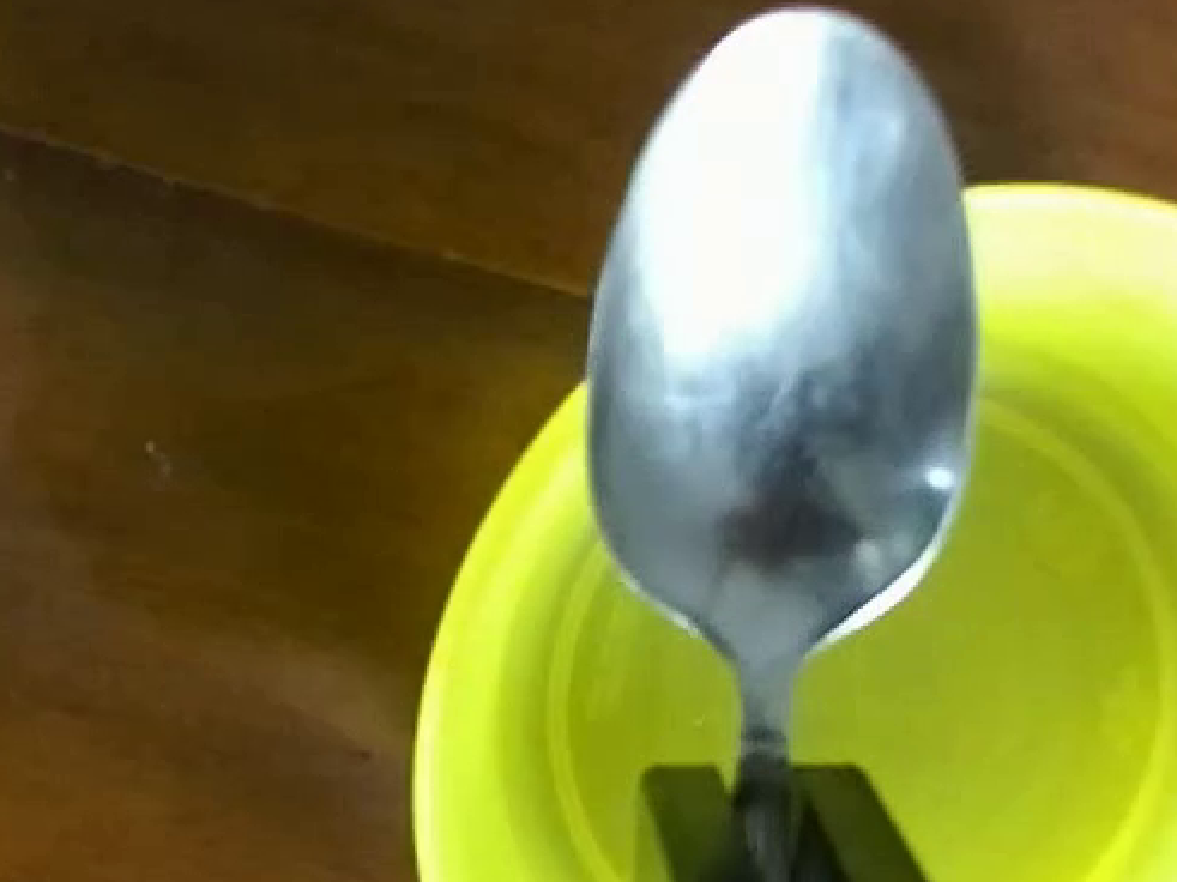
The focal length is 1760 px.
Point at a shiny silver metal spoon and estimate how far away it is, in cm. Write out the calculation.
Pixel: (780, 358)
Edge pixels: (782, 10), (782, 770)
Apparent size = 770 - 10 = 760 px
True size ≈ 6.8 cm
Depth = focal length * true size / apparent size = 1760 * 6.8 / 760 = 15.7 cm
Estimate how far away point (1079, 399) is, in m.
0.21
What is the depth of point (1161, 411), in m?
0.21
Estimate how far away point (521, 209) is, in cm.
21.4
